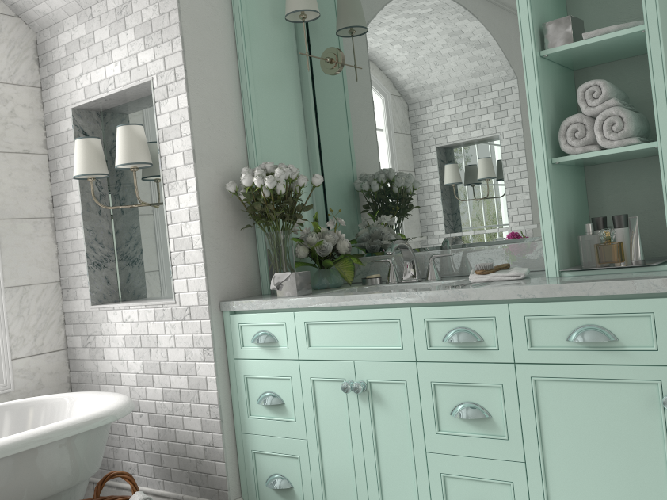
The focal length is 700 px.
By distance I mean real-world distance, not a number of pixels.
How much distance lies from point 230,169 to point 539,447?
1939mm

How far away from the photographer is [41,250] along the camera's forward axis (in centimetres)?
396

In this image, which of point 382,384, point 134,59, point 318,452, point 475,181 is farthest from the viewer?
point 134,59

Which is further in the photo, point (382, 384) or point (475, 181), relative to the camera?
point (475, 181)

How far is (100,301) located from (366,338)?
1.77 m

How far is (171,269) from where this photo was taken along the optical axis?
3.44 metres

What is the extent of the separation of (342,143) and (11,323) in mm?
2018

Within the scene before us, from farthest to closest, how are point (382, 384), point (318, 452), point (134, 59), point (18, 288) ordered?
point (18, 288)
point (134, 59)
point (318, 452)
point (382, 384)

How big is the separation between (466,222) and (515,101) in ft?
1.98

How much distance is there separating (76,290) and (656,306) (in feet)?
9.89

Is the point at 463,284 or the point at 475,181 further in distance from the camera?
the point at 475,181

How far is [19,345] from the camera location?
12.5 ft

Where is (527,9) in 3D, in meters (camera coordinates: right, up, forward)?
(0.74, 0.91, 2.64)

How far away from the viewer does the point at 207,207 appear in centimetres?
335

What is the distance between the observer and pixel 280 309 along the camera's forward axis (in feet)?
10.4

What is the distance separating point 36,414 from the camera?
11.4ft

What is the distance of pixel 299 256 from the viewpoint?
138 inches

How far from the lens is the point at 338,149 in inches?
148

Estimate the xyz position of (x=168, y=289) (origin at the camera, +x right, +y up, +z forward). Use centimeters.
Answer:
(-88, -21, 375)

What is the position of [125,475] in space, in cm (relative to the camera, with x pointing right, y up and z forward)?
(-80, -87, 272)

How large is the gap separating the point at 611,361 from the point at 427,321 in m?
0.69

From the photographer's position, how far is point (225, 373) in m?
3.35
